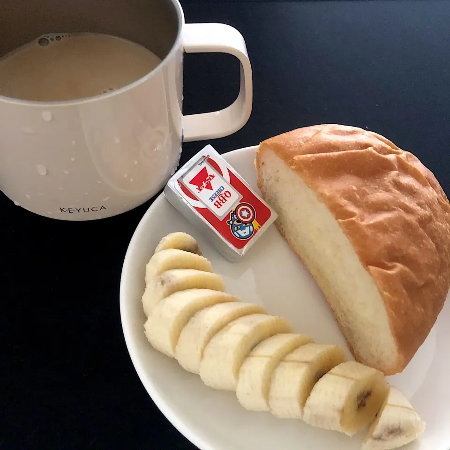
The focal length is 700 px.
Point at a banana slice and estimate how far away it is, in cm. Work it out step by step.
Pixel: (236, 348)
Endpoints: (202, 379), (274, 316)
Size in pixels = √((274 - 202)² + (379 - 316)²) = 96 px
Real size ≈ 3.5 cm
Distance from the camera = focal length · real size / size in pixels = 700 · 3.5 / 96 = 25.5 cm
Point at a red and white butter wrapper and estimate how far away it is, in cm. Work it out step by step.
Pixel: (219, 203)
Endpoints: (183, 166), (255, 241)
Size in pixels = √((255 - 183)² + (241 - 166)²) = 104 px
Real size ≈ 4.4 cm
Distance from the camera = focal length · real size / size in pixels = 700 · 4.4 / 104 = 29.6 cm
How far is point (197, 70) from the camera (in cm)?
36.0
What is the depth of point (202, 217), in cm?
29.4
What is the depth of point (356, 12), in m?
0.395
